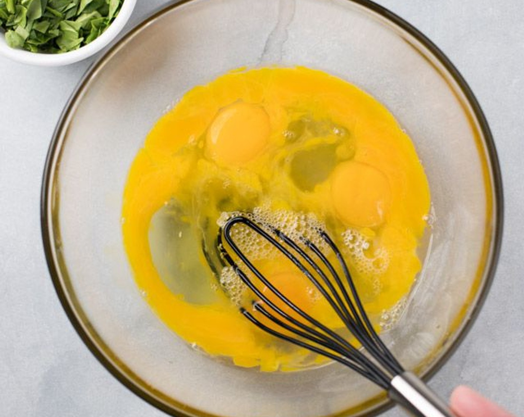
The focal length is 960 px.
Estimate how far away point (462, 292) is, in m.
0.57
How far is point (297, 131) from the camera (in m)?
0.61
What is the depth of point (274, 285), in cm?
60.2
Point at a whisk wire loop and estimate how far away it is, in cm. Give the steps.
Location: (335, 302)
Opposite edges: (227, 222), (390, 376)
Apparent span = sqrt((390 - 227)^2 + (376 - 222)^2) = 224 px
Actual span: about 13.0 cm
Distance = focal length * actual span / apparent span = 960 * 13.0 / 224 = 55.7 cm
